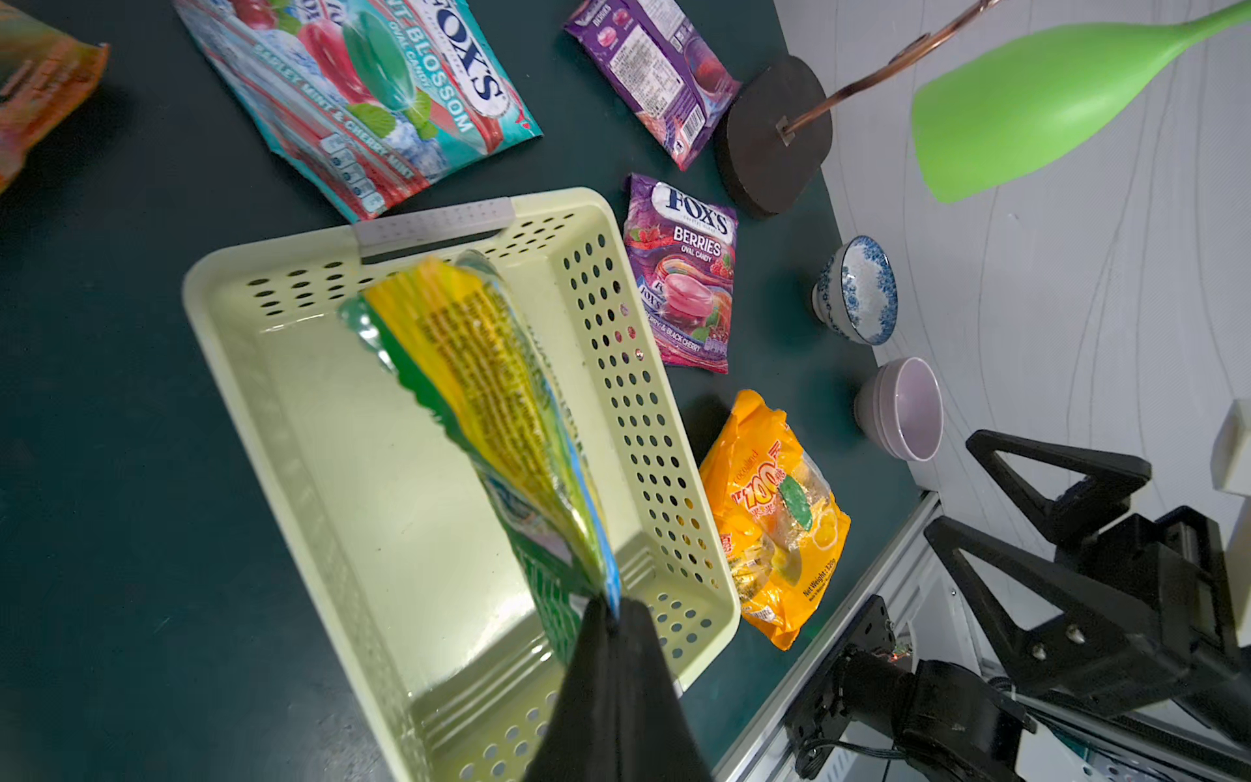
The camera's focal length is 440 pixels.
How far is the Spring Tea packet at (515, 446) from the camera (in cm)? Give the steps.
True size ≈ 7.2 cm
Edges: (404, 271), (618, 606)
Apparent size = √((618 - 404)² + (606 - 271)²) = 398 px
Depth = focal length × true size / apparent size = 440 × 7.2 / 398 = 8.0 cm
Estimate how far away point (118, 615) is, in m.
0.203
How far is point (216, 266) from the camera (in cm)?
16.9
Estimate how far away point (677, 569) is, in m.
0.336
